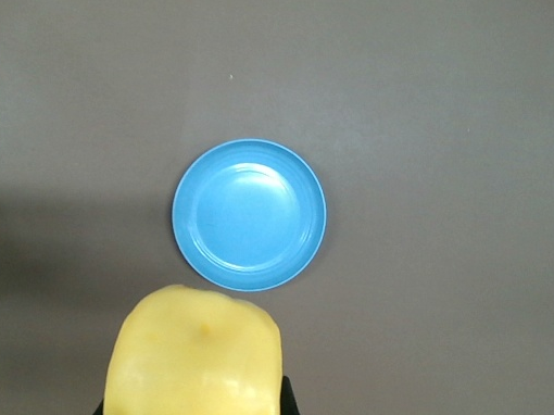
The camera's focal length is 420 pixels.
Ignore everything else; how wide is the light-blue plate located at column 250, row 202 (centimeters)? The width of the light-blue plate located at column 250, row 202 is 19.8 cm.
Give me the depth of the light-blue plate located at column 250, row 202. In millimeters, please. The light-blue plate located at column 250, row 202 has a depth from the camera of 555 mm.
